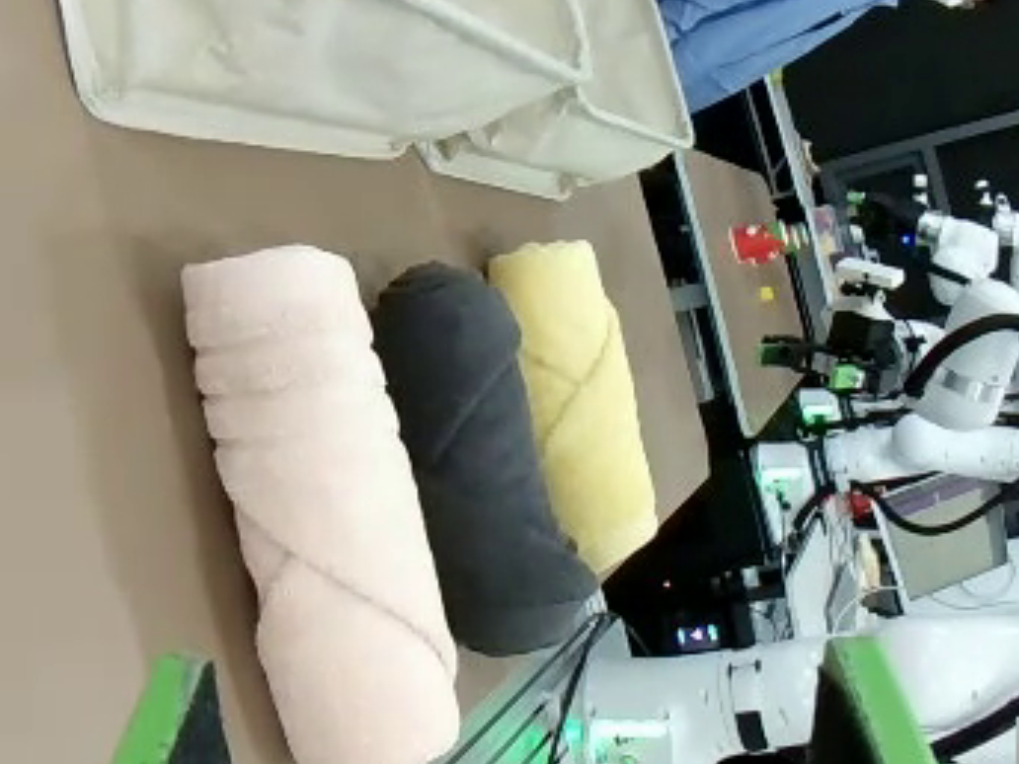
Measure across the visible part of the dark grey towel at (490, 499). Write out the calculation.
Physical size ≈ 20.6 cm
Opposite edges: (419, 268), (536, 648)
Size in pixels = √((536 - 419)² + (648 - 268)²) = 398 px
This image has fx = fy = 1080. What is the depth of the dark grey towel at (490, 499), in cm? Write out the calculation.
Depth = focal length · physical size / size in pixels = 1080 · 20.6 / 398 = 55.9 cm
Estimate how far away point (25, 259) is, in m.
0.359
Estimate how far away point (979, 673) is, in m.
0.889
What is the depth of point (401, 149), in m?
0.634
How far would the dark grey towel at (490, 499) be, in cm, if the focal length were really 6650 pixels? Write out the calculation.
Depth = focal length · physical size / size in pixels = 6650 · 20.6 / 398 = 344.2 cm
